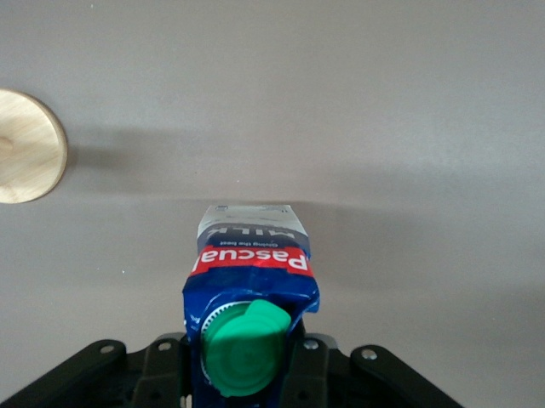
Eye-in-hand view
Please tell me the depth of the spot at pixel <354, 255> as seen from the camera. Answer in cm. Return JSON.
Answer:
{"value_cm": 40.4}
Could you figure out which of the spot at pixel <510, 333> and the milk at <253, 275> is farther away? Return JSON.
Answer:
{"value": "spot at pixel <510, 333>"}
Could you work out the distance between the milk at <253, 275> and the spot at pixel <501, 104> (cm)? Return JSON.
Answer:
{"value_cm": 40.5}
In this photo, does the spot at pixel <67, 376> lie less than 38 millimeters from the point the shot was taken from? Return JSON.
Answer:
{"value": false}
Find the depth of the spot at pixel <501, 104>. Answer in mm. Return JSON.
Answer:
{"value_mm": 384}
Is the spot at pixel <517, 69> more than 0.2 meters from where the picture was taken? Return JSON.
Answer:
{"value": true}
